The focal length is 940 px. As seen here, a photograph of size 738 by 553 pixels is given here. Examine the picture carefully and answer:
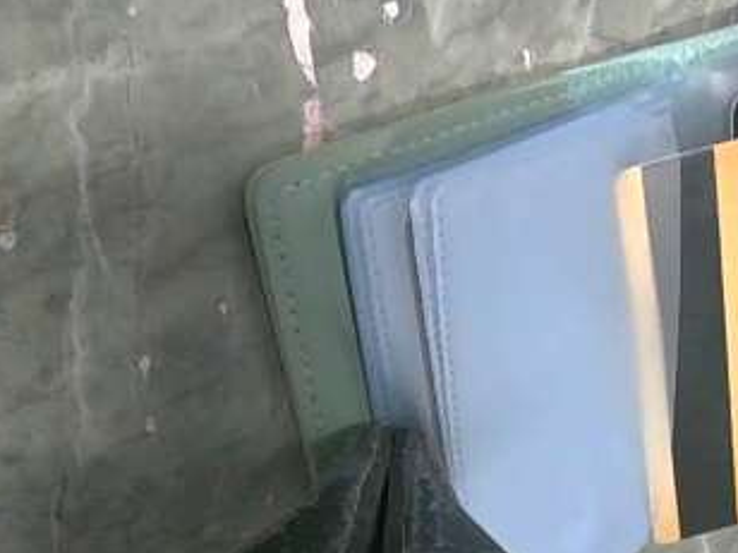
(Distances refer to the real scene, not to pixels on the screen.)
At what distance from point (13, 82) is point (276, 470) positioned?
68mm

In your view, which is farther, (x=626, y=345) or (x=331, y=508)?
(x=626, y=345)

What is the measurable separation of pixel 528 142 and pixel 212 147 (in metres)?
0.05

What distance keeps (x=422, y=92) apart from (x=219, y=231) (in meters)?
0.04

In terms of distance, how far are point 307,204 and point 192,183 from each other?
1.6 cm

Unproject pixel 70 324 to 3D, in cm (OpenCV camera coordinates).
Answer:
(-3.8, 0.6, 12.4)

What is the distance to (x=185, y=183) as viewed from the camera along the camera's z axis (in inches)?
5.03

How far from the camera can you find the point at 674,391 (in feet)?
0.57

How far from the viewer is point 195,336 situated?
5.27 inches

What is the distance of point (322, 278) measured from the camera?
0.14 metres

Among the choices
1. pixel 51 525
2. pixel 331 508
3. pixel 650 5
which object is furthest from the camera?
pixel 650 5

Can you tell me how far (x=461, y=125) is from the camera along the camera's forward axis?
0.14 m

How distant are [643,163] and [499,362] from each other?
0.04 metres

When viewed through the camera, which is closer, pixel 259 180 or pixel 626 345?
pixel 259 180

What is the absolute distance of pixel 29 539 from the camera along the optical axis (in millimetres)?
128

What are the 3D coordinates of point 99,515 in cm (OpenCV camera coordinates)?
(-3.8, 3.4, 13.3)

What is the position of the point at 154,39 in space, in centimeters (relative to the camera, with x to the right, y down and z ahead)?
(-2.7, -2.9, 12.1)

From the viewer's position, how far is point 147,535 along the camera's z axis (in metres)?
0.14

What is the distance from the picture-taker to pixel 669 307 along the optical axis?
0.546 ft

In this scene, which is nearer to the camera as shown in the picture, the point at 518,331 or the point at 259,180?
the point at 259,180

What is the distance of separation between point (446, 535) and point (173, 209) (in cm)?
5.8

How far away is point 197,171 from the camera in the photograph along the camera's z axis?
128 millimetres

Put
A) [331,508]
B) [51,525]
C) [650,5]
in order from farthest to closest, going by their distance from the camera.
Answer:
[650,5] → [51,525] → [331,508]
